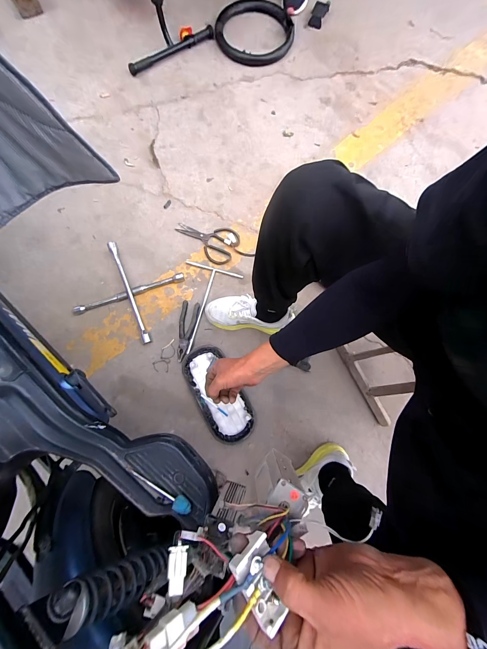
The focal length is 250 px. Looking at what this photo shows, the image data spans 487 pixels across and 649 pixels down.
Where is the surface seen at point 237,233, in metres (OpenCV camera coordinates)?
(-0.019, -0.312, 0.866)

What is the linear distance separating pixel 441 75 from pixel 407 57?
0.501 feet

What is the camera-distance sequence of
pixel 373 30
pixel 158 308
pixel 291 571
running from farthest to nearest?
pixel 373 30 > pixel 158 308 > pixel 291 571

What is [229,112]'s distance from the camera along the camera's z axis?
3.153ft

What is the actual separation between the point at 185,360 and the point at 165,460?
0.347 metres

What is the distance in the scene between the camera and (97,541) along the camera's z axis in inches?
15.01

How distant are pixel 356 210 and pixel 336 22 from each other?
133.6 centimetres

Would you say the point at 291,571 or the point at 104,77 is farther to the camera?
the point at 104,77

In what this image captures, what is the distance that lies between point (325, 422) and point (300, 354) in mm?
409

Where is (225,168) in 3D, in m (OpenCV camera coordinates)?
(-0.065, -0.565, 0.918)

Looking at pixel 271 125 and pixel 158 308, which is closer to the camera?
pixel 158 308

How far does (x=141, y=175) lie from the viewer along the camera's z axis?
0.905m

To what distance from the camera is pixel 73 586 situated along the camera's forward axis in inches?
9.23

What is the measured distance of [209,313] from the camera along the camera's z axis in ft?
2.521

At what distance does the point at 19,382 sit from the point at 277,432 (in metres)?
0.597

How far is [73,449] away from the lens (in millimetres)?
396

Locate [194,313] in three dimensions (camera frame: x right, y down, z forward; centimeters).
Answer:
(-15.4, -3.5, 80.3)

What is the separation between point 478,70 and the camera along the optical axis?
3.329ft

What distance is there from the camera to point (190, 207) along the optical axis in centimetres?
88.6

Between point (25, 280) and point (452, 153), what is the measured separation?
155.2cm

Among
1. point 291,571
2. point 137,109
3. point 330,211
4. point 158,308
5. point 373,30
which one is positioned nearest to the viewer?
point 291,571

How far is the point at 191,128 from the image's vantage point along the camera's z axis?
0.946 metres

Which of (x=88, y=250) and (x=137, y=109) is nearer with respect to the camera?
(x=88, y=250)
